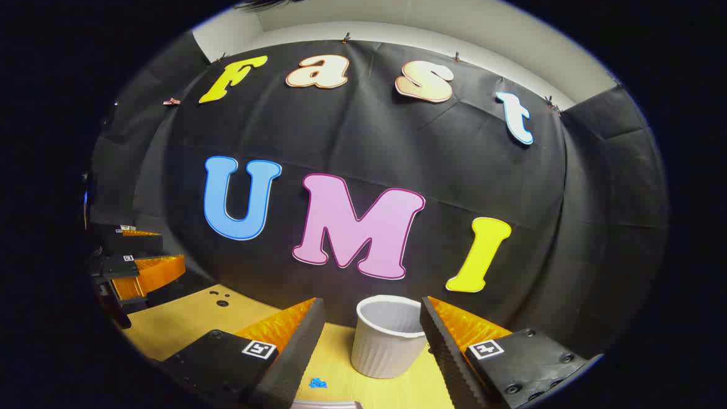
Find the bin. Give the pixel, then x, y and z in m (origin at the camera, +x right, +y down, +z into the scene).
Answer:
[388,337], at (0.048, 0.315, 0.326)

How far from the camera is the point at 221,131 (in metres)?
0.558

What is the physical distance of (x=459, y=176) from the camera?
0.532m

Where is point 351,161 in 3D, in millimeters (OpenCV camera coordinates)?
(-34, -137, 539)

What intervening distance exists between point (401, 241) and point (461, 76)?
27.39 inches

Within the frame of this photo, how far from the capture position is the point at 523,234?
53.4 cm

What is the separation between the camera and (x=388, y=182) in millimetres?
536

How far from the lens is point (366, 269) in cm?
55.6

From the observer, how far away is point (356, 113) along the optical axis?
0.531 meters

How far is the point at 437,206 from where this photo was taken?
541 millimetres

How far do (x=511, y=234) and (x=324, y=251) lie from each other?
0.625 m

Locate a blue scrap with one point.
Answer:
[317,382]

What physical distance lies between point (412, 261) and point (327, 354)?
43.6 centimetres

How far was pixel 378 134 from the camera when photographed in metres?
0.530

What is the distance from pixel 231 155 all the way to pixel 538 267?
127.7 centimetres

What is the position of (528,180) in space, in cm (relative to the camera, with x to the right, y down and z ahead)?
(58.5, -10.9, 52.1)
